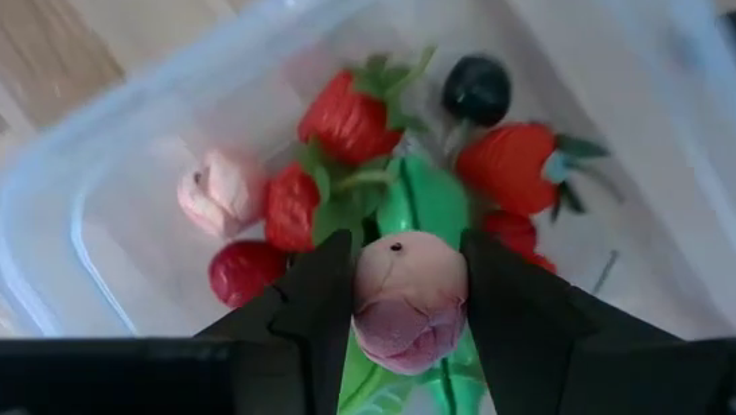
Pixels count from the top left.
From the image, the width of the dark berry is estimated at 2.2cm.
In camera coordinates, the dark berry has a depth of 14.4cm.
